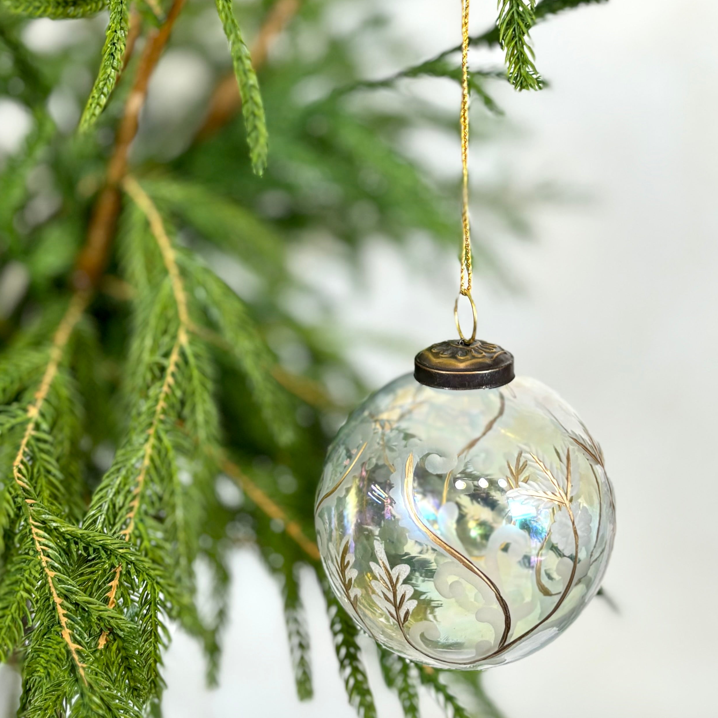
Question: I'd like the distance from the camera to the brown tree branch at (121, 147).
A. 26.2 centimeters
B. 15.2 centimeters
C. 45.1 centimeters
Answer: C

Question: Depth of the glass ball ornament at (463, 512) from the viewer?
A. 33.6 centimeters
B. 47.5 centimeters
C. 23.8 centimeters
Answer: A

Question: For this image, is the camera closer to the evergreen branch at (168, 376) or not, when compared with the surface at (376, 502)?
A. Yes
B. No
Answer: B

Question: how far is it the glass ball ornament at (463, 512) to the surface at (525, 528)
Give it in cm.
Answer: 1.6 centimeters

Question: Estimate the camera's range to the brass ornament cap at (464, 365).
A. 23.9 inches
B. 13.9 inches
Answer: B

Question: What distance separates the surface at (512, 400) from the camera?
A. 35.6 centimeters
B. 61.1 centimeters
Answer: A

